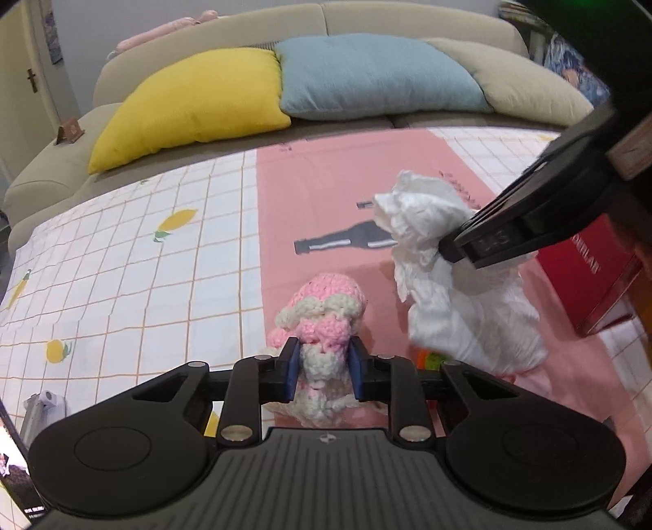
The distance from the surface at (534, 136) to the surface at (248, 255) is 57 centimetres.
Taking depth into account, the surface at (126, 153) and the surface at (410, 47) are 65 centimetres apart.
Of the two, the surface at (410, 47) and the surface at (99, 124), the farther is the surface at (99, 124).
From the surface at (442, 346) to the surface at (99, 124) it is 104 centimetres.
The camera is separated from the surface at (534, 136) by 45 centimetres.
